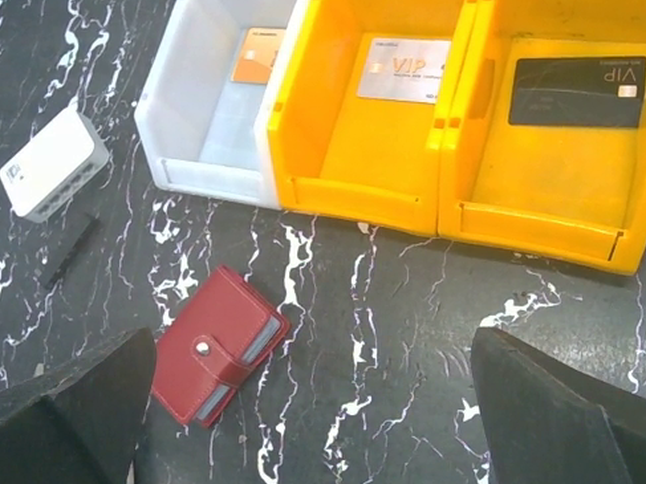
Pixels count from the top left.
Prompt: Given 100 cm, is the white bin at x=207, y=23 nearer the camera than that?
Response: yep

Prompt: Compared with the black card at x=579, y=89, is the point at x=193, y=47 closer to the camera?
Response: nope

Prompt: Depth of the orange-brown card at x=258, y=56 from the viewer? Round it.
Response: 52 cm

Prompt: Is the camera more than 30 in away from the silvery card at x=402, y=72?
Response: nope

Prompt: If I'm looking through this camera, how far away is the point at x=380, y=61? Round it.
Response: 47 cm

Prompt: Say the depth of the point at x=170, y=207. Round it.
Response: 51 cm

